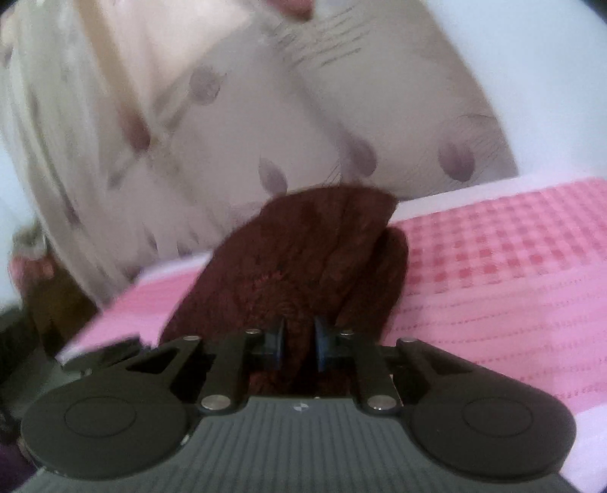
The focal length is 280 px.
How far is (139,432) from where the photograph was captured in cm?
4.1

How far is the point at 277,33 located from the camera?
0.983ft

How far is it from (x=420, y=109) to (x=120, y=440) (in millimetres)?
434

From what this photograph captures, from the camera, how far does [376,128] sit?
0.357 metres

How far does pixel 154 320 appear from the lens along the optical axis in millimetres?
483

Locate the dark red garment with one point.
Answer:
[311,258]

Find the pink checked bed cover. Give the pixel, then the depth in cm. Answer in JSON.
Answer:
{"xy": [501, 258], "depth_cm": 21.8}

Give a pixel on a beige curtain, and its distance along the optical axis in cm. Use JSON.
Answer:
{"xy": [243, 125], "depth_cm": 46.4}

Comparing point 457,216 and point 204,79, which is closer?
point 457,216

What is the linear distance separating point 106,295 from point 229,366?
136.0 centimetres

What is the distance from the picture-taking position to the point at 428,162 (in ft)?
1.234

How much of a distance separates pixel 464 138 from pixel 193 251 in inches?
26.49

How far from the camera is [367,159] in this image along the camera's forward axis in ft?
1.271

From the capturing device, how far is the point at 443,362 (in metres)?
0.073

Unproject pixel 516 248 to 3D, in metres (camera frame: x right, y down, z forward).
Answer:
(0.208, -0.009, 0.217)

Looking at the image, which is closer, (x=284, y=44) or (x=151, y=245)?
(x=284, y=44)

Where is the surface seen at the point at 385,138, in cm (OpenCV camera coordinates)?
(11.8, -16.8, 36.4)

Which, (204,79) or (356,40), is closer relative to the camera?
(356,40)

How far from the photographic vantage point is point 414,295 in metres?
0.245

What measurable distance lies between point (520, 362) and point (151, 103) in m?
0.712
